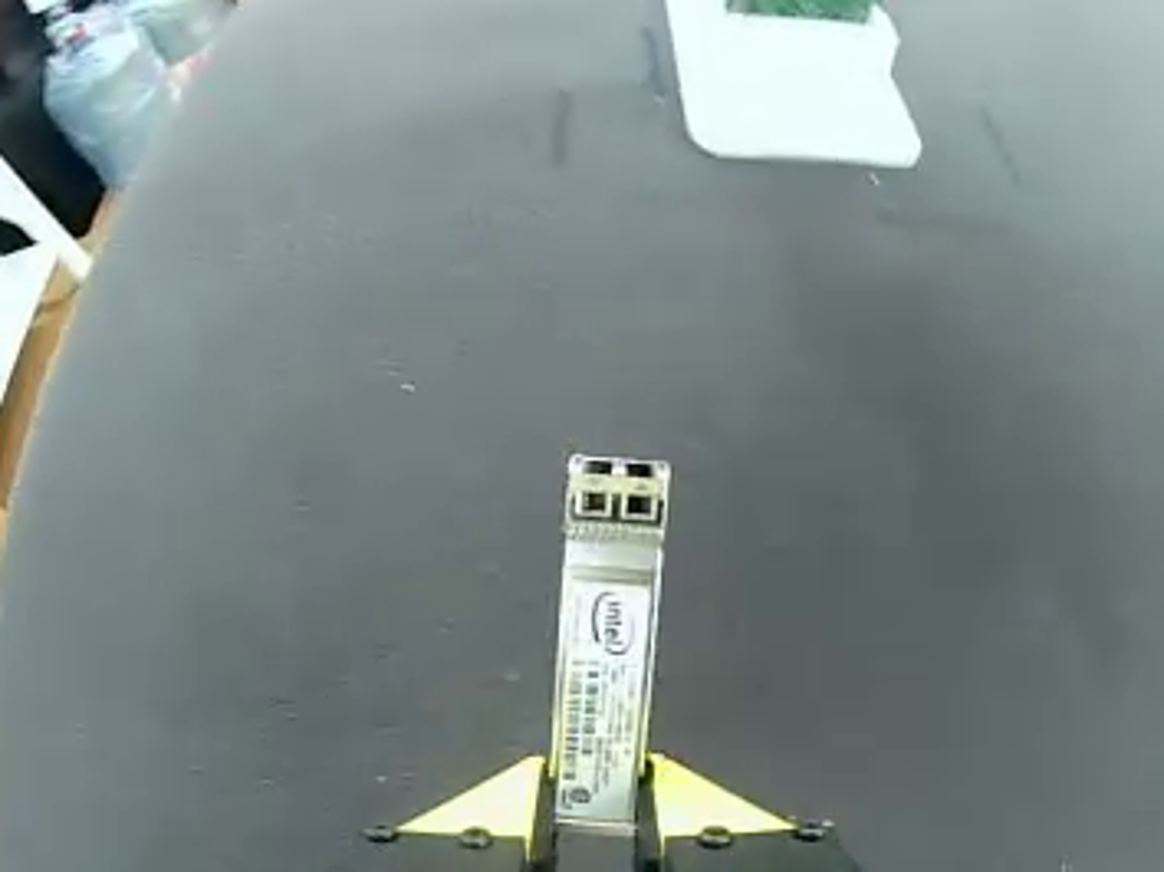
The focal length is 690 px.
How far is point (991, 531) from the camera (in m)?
0.156
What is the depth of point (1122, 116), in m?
0.215
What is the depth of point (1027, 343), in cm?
17.4
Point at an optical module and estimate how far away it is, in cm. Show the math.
Position in the image: (603, 636)
Edge pixels: (560, 638), (655, 644)
Span in the image = √((655 − 560)² + (644 − 638)²) = 95 px
Physical span ≈ 1.4 cm
Depth = focal length × physical span ÷ span in the image = 690 × 1.4 ÷ 95 = 10.2 cm
